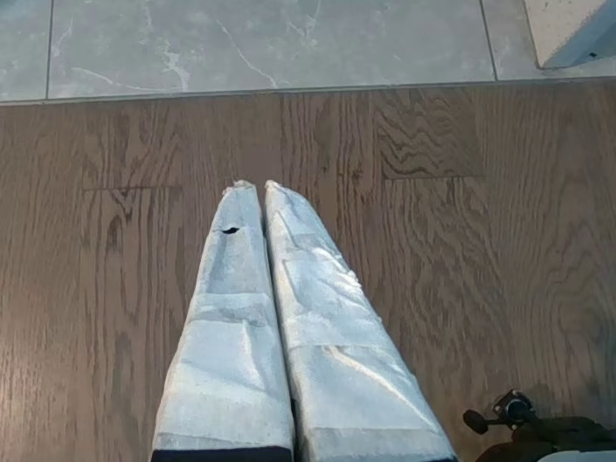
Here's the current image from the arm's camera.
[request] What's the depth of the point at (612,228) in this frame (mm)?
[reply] 801 millimeters
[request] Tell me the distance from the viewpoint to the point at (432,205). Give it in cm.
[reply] 77.5 centimeters
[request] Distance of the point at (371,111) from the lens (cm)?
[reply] 80.2 centimeters
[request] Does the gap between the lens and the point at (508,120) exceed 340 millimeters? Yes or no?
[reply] yes
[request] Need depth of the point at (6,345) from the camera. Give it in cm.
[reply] 63.9 centimeters
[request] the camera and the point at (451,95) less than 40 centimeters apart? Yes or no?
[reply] no
